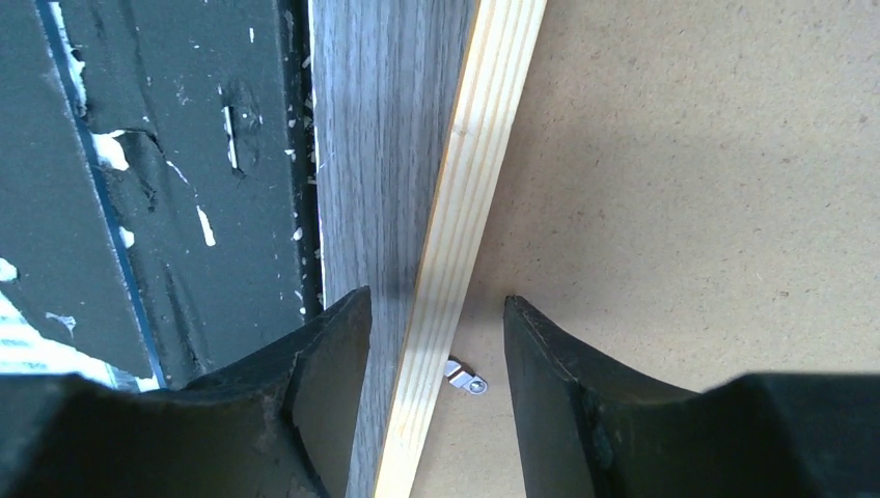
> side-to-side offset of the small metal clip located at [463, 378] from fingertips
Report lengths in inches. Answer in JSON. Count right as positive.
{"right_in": 0.4}
